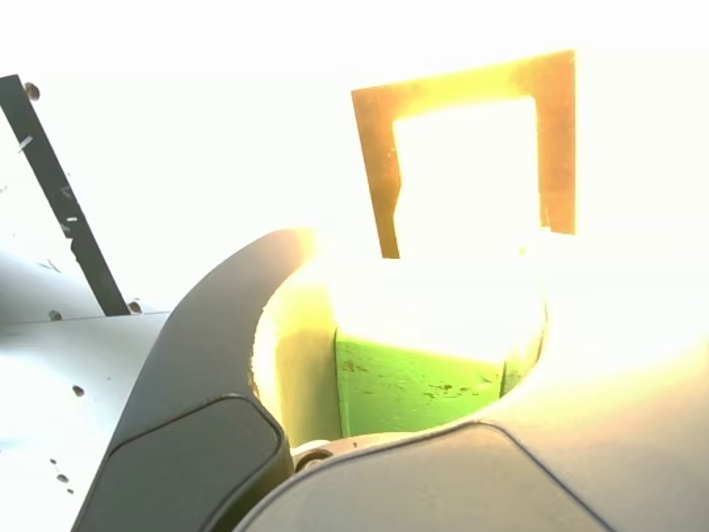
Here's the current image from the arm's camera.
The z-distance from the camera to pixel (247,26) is 0.23 meters.
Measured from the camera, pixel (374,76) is 0.23 meters away.
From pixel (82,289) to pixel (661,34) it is 0.34 meters.
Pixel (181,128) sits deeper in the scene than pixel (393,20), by 0.04 meters.
